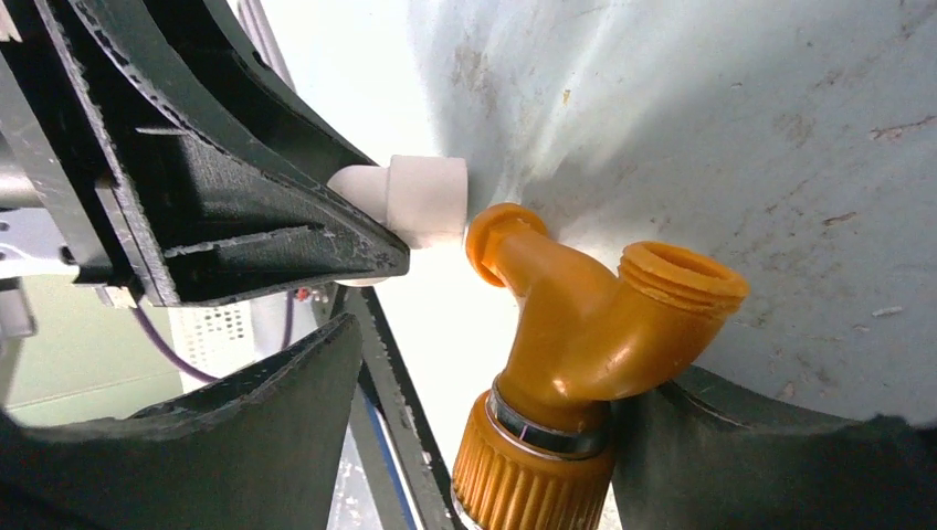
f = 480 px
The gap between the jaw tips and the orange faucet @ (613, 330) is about 69 mm.
